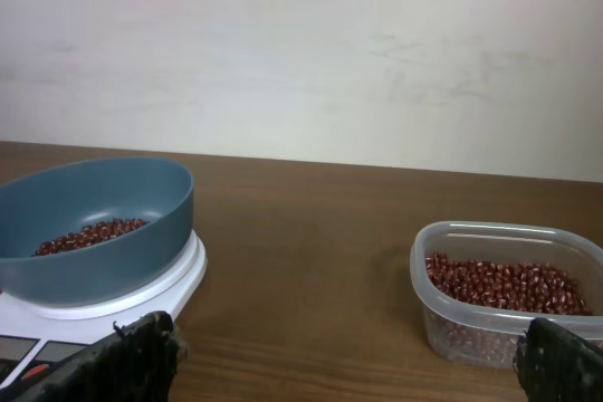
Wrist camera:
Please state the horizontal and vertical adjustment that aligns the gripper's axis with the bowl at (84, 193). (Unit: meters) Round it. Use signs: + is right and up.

[-0.27, -0.07]

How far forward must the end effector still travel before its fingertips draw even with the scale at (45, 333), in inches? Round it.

5

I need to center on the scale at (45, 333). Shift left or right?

left

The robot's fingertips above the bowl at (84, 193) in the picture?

no

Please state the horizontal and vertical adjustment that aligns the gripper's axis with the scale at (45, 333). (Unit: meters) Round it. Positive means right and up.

[-0.24, -0.14]

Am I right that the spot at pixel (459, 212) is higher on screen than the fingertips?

yes

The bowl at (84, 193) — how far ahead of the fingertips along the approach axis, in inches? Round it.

10

